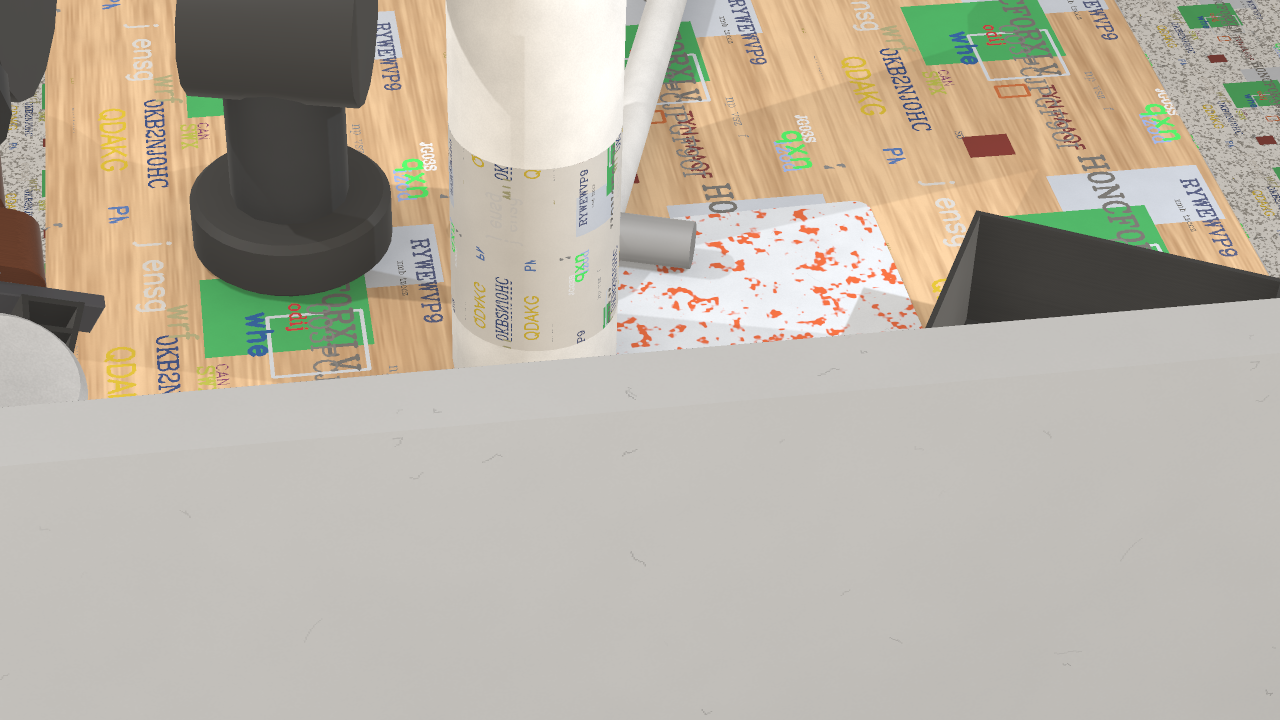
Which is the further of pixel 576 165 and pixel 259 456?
pixel 576 165

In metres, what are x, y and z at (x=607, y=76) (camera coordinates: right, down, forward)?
(-0.016, -0.138, 1.320)

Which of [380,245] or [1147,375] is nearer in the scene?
[1147,375]

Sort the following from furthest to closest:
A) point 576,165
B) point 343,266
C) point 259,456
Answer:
point 343,266 → point 576,165 → point 259,456

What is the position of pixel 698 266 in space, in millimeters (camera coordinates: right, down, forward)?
(33, -53, 1531)

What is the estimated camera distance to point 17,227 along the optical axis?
0.989 m

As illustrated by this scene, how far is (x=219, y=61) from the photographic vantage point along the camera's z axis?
4.648 ft

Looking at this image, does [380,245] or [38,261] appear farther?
[380,245]

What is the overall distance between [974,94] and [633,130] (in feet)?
0.747

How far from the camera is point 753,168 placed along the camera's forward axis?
1.607 meters

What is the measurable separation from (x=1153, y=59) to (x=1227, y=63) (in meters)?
0.090

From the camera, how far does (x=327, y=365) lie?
1456 mm

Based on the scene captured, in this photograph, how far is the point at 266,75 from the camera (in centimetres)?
142.1

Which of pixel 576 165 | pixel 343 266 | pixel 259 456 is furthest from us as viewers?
pixel 343 266

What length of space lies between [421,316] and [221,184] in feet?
0.458

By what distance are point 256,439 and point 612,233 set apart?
31.28 inches

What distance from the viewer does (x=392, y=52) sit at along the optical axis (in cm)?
169.2

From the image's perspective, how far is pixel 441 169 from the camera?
1598mm

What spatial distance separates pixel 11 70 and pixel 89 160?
1.836 ft

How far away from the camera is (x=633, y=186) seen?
1.590 meters

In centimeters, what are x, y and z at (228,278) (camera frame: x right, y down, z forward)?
(-22.7, -4.5, 150.0)

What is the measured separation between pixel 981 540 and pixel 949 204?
0.940m

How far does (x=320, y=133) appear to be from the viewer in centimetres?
146.6
